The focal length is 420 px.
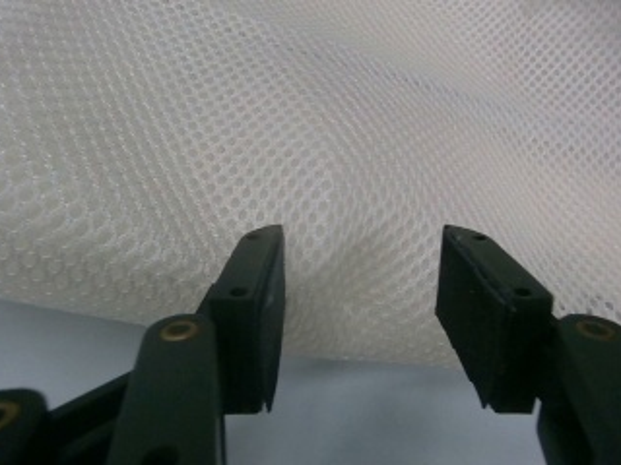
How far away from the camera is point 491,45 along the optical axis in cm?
20.4

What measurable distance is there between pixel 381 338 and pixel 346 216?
0.136 ft

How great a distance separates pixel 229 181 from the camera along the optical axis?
0.137 m

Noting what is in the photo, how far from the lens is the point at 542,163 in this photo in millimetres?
188

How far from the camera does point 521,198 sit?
0.583 ft

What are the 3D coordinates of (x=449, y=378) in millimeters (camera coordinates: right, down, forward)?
(44, 47, 133)

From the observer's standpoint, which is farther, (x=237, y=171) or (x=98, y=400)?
(x=237, y=171)

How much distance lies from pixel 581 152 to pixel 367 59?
109 mm

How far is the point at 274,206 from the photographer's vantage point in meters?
0.136

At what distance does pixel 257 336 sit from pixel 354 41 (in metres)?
0.165

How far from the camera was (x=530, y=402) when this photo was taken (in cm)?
7.5

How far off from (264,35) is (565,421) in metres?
0.172

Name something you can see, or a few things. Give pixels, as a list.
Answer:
- mesh (348, 126)

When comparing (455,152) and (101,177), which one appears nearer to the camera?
(101,177)

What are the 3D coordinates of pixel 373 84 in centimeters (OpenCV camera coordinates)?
(2.8, -6.5, 18.5)

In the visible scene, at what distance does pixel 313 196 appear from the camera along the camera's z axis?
14.0 centimetres

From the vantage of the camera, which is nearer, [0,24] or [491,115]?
[0,24]

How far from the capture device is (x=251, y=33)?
0.579 ft
